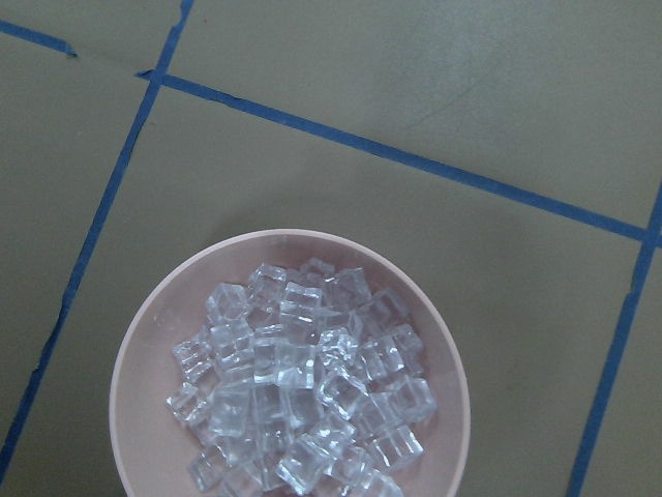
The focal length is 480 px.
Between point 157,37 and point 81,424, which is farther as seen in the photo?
point 157,37

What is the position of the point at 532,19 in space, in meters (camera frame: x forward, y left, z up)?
(0.377, -0.158, 0.180)

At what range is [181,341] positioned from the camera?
1.065 feet

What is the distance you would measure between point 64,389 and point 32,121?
8.74 inches

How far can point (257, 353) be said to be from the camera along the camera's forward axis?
310 millimetres

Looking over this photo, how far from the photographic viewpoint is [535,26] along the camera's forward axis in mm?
376

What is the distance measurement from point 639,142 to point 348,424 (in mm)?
299

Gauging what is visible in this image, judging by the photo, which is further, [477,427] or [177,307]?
[477,427]

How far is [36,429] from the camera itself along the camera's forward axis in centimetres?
37.2

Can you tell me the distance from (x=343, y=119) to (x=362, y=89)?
0.093 ft

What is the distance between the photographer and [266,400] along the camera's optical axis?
0.31 meters

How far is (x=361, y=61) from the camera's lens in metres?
0.38

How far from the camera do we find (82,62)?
15.79 inches

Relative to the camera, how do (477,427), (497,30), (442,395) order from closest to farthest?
(442,395), (477,427), (497,30)

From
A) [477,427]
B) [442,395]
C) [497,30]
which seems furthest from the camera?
[497,30]

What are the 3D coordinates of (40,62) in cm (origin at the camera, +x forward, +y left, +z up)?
(40.4, 24.7, 15.6)

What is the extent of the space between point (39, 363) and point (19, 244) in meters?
0.10

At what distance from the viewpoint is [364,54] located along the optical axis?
384 millimetres

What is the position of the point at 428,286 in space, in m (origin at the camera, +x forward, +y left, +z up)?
(0.361, -0.073, -0.030)

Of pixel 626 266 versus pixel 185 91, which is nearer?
pixel 626 266

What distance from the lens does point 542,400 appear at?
34.8cm

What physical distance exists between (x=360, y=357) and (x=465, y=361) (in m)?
0.10

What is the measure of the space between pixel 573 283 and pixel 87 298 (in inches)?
14.76
